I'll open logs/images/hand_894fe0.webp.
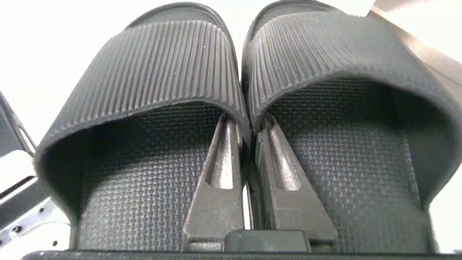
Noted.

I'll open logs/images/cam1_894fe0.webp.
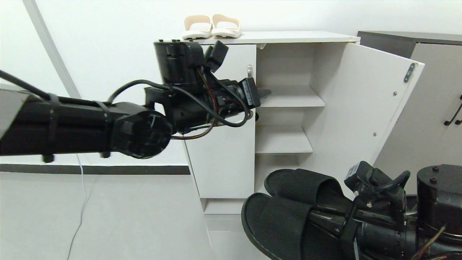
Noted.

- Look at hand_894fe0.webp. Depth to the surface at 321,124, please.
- 0.124 meters
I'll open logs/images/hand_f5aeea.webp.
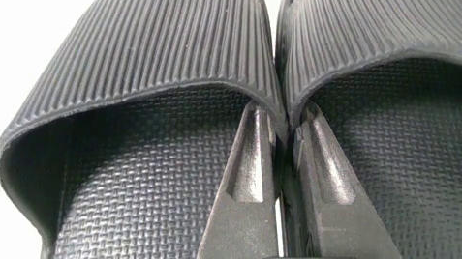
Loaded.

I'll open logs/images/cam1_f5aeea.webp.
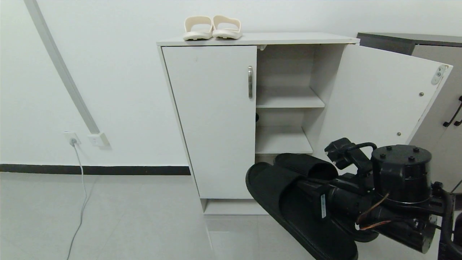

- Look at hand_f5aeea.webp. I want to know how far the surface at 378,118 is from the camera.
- 0.127 meters
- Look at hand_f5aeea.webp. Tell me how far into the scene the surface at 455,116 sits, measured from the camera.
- 0.122 meters
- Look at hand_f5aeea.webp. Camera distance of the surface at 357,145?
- 0.122 meters
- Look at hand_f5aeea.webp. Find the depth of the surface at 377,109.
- 0.127 meters
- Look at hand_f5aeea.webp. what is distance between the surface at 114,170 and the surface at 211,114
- 0.044 meters
